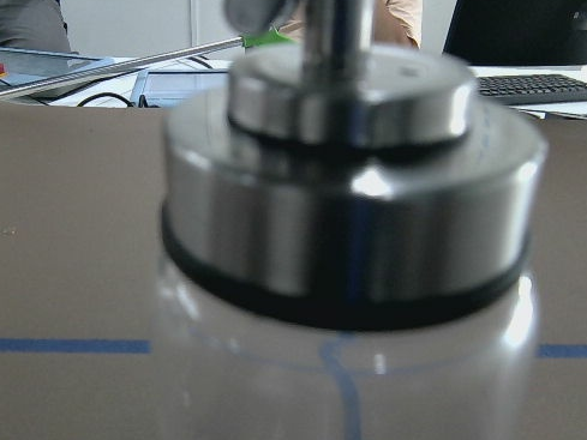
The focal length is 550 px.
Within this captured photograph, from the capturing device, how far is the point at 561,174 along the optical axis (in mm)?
541

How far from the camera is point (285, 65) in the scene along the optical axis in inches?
13.70

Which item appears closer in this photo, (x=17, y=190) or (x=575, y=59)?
(x=17, y=190)

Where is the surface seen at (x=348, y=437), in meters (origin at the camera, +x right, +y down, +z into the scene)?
(0.024, 0.095, 0.249)

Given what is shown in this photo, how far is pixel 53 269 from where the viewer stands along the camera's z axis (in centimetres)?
34.8

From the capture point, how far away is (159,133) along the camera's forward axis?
1.845 ft

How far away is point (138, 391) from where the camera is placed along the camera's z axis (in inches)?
10.48

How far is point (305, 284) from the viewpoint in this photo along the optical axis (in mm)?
285

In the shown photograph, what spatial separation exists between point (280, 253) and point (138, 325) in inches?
3.69

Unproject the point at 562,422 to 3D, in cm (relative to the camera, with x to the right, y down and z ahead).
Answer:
(12.6, 9.5, 27.2)

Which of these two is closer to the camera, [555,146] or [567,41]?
[555,146]

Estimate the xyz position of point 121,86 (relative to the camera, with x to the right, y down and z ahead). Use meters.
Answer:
(-0.310, -0.241, 0.981)

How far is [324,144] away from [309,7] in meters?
0.078

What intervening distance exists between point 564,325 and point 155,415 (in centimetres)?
23.9

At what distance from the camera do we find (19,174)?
1.528 ft

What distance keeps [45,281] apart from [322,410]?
0.630 ft

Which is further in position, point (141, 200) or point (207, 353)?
point (141, 200)

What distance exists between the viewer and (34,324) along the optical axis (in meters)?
0.302

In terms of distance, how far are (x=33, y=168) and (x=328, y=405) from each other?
356mm

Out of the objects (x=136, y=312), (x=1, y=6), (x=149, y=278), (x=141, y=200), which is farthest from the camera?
(x=1, y=6)

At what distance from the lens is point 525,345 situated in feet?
1.041

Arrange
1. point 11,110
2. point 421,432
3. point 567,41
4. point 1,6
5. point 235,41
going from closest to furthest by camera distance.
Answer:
point 421,432, point 11,110, point 567,41, point 235,41, point 1,6

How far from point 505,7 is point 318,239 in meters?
0.593
